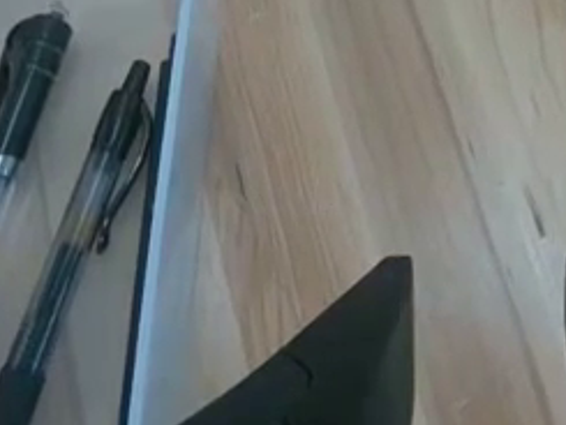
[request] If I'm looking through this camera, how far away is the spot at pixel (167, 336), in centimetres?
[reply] The depth is 21.6 centimetres.
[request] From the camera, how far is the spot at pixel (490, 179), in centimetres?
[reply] Close to 22.5 centimetres.
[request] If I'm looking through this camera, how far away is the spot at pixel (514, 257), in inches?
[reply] 8.6 inches from the camera.
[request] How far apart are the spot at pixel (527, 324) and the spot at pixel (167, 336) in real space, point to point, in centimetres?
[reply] roughly 10.2 centimetres
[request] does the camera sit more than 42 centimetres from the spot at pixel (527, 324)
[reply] No.
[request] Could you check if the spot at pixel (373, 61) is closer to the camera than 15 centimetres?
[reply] No.
